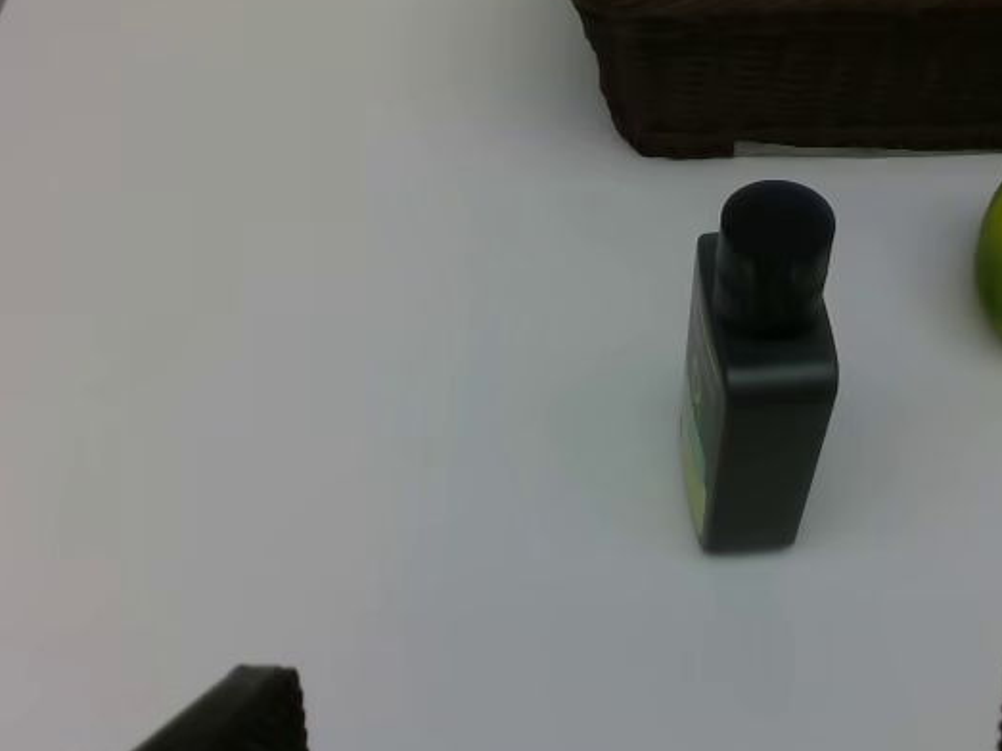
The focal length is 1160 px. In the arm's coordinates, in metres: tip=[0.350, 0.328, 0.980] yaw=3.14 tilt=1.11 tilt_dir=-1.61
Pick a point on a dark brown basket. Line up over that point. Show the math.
Dark brown basket: at (723, 52)
Where the gripper would land: below the image
Gap right in the image ≈ 0.050 m
Gap up in the image ≈ 0.359 m
Image right, in the arm's axes = (cos(yaw), sin(yaw)) = (cos(3.14), sin(3.14)) = (-1.000, 0.002)
Image up, in the arm's axes = (-sin(yaw), cos(yaw)) = (-0.002, -1.000)
Move = gap right × image right + gap up × image up = 0.050 × (-1.000, 0.002) + 0.359 × (-0.002, -1.000) = (-0.051, -0.359) m
New position = tip + move = (0.350, 0.328) + (-0.051, -0.359) = (0.299, -0.031) m
Distance to move = √((-0.051)² + (-0.359)²) = 0.363 m
Lined up already (within 0.02 m)? 0.363 ≥ 0.02, so no
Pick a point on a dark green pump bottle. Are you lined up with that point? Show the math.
Dark green pump bottle: at (761, 353)
Where the gripper would land: below the image
Gap right in the image ≈ 0.047 m
Gap up in the image ≈ 0.173 m
Image right, in the arm's axes = (cos(yaw), sin(yaw)) = (cos(3.14), sin(3.14)) = (-1.000, 0.002)
Image up, in the arm's axes = (-sin(yaw), cos(yaw)) = (-0.002, -1.000)
Move = gap right × image right + gap up × image up = 0.047 × (-1.000, 0.002) + 0.173 × (-0.002, -1.000) = (-0.047, -0.173) m
New position = tip + move = (0.350, 0.328) + (-0.047, -0.173) = (0.303, 0.155) m
Distance to move = √((-0.047)² + (-0.173)²) = 0.179 m
Lined up (within 0.02 m)? 0.179 ≥ 0.02, so no
